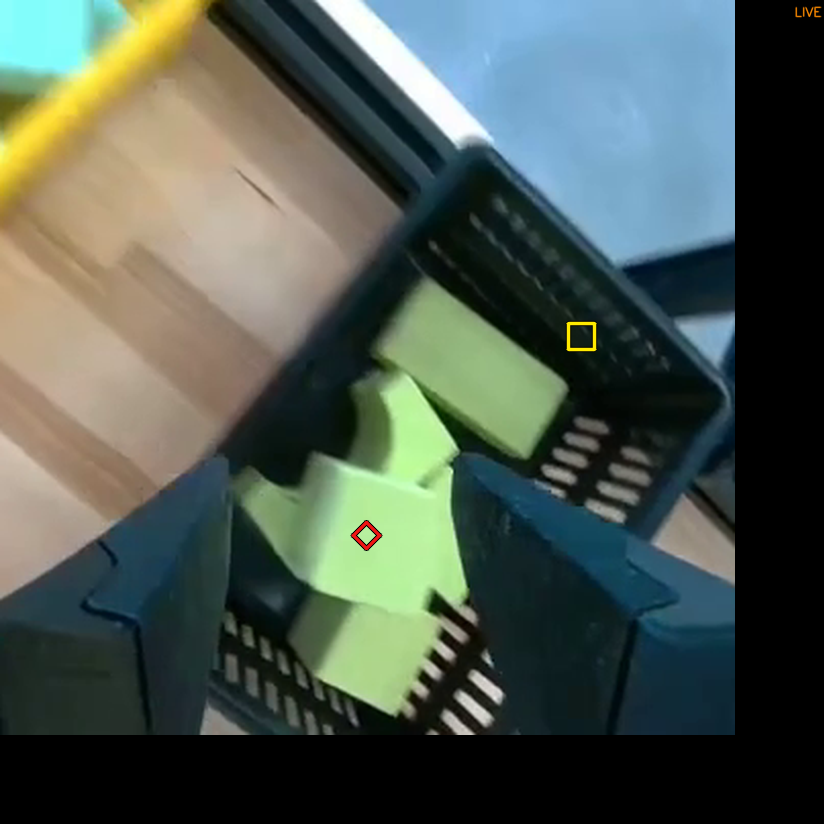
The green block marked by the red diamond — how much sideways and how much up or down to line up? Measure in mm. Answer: right by 8 mm; down by 36 mm
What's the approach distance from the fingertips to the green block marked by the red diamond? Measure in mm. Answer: around 38 mm
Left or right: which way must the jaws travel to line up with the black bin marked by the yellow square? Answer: right
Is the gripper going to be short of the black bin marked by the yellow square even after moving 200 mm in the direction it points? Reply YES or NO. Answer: NO
